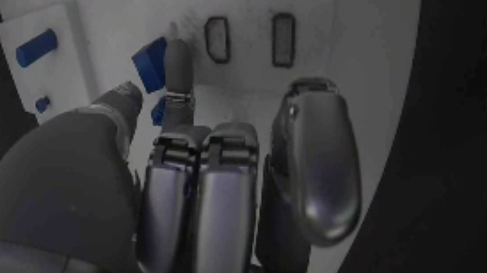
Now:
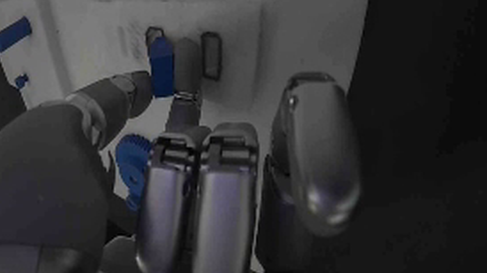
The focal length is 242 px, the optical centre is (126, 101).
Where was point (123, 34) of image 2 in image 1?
[176, 30]
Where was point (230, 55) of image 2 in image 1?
[303, 37]
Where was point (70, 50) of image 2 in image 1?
[103, 63]
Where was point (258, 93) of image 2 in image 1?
[328, 77]
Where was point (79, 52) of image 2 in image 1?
[114, 63]
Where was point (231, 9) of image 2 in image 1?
out of view
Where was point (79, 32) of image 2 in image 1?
[115, 40]
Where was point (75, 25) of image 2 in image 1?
[111, 32]
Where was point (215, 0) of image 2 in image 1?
out of view
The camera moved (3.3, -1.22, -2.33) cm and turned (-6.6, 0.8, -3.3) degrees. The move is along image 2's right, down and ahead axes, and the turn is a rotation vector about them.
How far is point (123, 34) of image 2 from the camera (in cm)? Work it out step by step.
Same point in image 1: (176, 30)
Lens distortion: too large to triangulate
Depth ≈ 16.1 cm
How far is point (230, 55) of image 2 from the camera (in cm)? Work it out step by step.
Same point in image 1: (303, 37)
Lens distortion: too large to triangulate
Depth ≈ 11.9 cm
